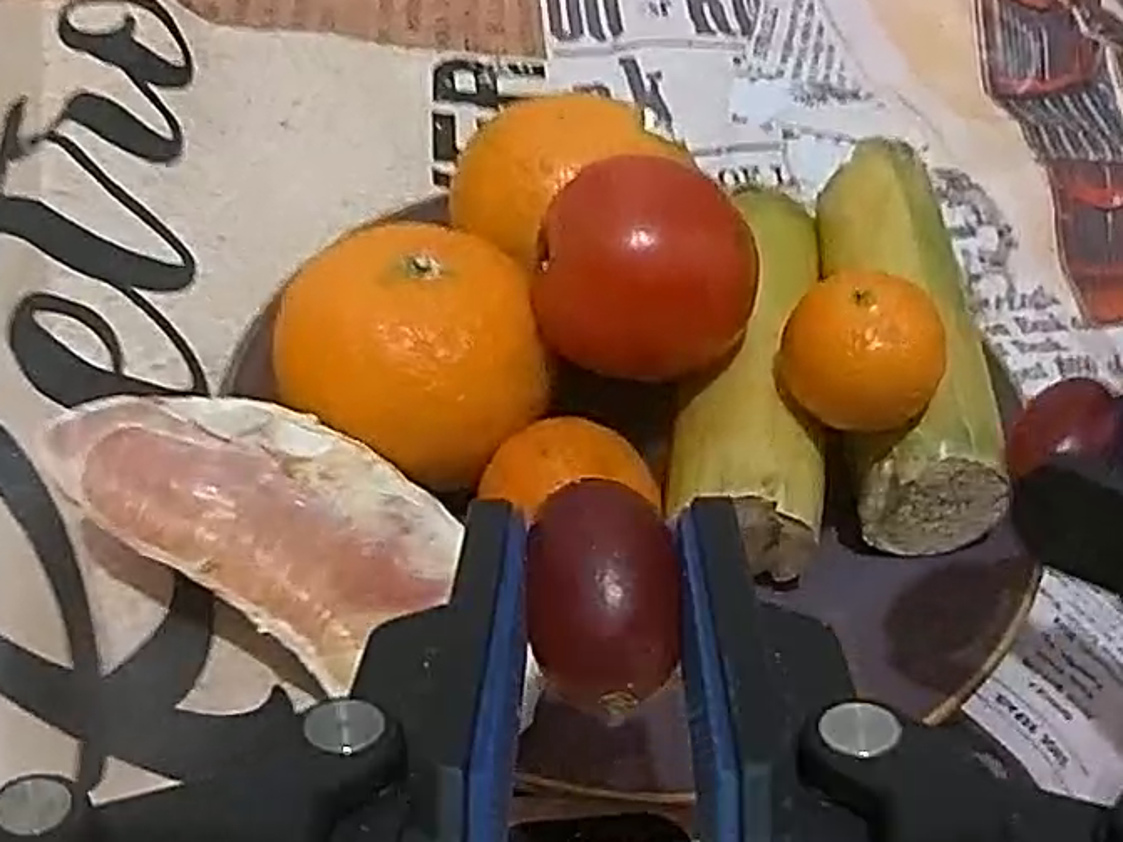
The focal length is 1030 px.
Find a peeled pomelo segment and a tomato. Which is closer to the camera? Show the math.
Peeled pomelo segment: at (240, 492), depth ≈ 17.8 cm
Tomato: at (640, 258), depth ≈ 19.8 cm
Depths: 17.8 < 19.8
Closer: peeled pomelo segment
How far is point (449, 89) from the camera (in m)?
0.350
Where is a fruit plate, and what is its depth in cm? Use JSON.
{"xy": [928, 628], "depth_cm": 19.9}
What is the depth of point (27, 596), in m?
0.185
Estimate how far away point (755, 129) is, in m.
0.339
